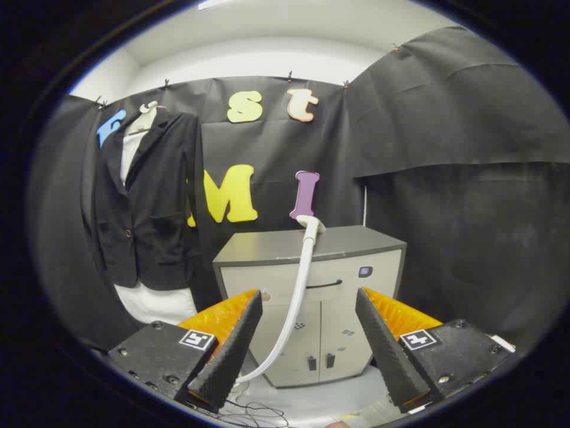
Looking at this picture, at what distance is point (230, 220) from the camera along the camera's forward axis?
2.999ft

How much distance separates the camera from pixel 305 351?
452mm

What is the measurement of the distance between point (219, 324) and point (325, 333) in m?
0.51

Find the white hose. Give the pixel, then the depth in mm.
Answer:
(296, 297), 370 mm

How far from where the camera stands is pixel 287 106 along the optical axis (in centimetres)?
92.0

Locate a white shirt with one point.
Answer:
[155, 304]

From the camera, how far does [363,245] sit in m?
0.48

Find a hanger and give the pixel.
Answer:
(144, 112)

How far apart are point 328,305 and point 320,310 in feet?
0.08

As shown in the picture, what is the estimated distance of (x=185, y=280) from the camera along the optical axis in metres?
0.45

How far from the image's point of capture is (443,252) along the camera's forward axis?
475 millimetres

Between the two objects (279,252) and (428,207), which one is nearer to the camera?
(279,252)

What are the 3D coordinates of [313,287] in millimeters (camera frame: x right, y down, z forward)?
(63, 204, 429)

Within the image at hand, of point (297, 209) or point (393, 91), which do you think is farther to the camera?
point (297, 209)

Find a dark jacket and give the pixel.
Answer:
(149, 202)

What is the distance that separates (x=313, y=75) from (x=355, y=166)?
759mm

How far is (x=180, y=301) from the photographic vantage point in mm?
426

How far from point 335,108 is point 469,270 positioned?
3.741 feet

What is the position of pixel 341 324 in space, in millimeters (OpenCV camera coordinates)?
(150, 373, 452)

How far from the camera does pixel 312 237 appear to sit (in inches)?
18.78

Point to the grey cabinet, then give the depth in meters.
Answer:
(342, 242), 0.529 meters

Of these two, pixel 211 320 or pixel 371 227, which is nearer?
pixel 211 320
